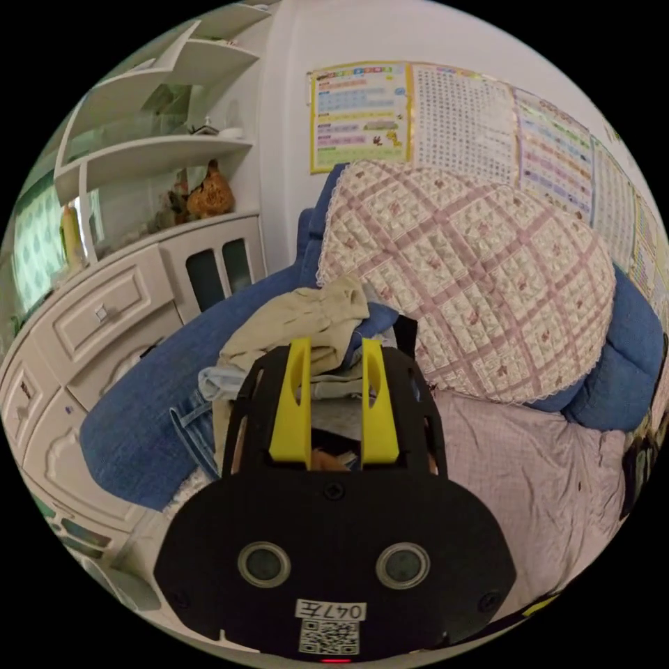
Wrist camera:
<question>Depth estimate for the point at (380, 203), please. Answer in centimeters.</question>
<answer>48.3 cm</answer>
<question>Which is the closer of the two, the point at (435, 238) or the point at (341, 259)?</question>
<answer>the point at (435, 238)</answer>
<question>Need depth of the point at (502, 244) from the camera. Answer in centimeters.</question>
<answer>36.8 cm</answer>
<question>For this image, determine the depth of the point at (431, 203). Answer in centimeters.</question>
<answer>42.7 cm</answer>
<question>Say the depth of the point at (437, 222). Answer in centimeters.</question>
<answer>43.3 cm</answer>
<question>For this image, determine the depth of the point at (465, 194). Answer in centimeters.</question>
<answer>38.3 cm</answer>
